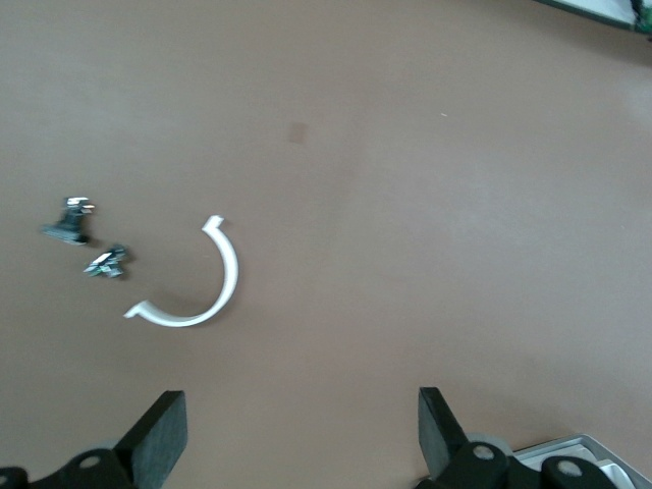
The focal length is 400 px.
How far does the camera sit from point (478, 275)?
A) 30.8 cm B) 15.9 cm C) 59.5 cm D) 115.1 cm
C
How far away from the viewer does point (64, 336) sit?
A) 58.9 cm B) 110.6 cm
A
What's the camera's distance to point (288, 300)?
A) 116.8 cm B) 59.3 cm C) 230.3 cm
B
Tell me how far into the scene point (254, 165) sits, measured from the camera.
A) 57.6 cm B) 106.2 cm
A
